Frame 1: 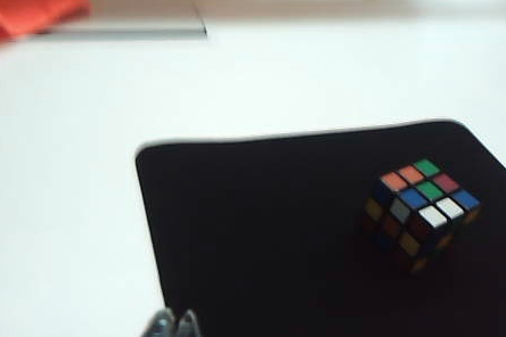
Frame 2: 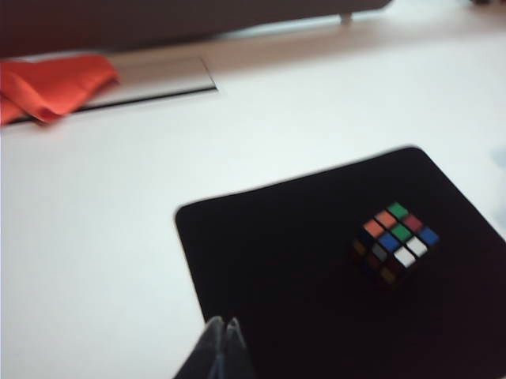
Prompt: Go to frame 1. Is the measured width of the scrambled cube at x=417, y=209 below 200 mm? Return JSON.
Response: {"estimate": true}

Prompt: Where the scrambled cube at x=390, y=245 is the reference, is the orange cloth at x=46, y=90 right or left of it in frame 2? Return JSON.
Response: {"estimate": "left"}

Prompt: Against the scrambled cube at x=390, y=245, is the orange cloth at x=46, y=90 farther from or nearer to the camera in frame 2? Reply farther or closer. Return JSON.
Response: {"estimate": "farther"}

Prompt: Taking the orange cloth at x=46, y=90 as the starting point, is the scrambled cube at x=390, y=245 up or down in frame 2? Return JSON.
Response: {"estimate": "down"}

